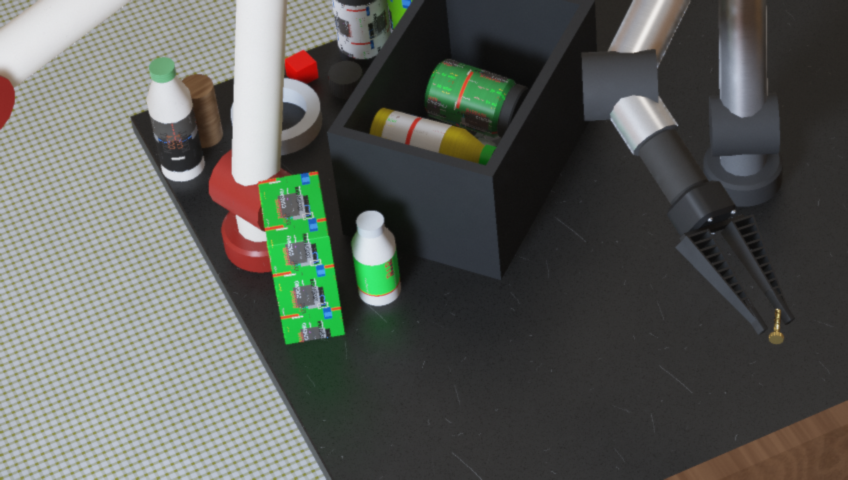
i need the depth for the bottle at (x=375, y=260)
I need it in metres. 2.78 metres
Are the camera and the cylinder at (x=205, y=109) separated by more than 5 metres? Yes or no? No
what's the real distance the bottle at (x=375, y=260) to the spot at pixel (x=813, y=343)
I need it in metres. 0.49 metres
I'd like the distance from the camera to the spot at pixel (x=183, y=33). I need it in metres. 4.15 metres
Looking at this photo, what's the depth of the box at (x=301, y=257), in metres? 2.71 metres
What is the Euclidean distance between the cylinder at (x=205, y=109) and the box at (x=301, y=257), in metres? 0.35 metres
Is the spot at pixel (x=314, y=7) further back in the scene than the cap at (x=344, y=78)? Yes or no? Yes
